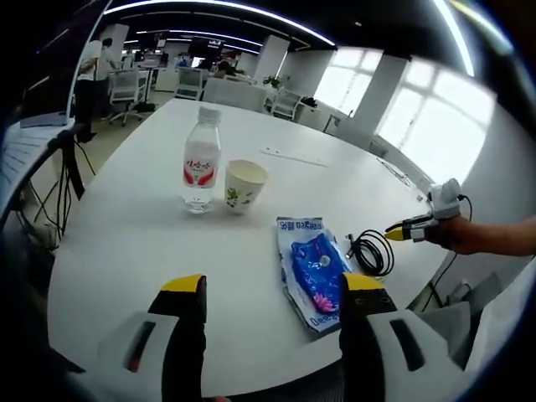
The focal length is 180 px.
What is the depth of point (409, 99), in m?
1.850
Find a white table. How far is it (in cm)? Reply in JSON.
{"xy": [126, 243], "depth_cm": 18.7}
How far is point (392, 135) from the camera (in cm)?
227.7
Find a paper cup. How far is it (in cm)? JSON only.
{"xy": [242, 183], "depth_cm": 27.2}
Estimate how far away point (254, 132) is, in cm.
69.1
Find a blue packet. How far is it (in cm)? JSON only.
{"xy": [311, 272], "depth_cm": 25.4}
